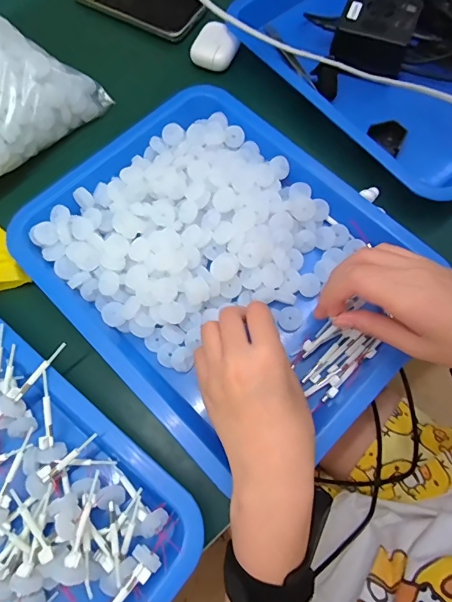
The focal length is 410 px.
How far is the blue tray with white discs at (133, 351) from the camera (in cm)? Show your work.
Edges: (118, 137), (363, 410)
Physical size ~ 32.9 cm
Size in the image = sqrt((363 - 118)**2 + (410 - 137)**2) = 367 px
Distance from the camera = focal length * physical size / size in the image = 410 * 32.9 / 367 = 36.8 cm
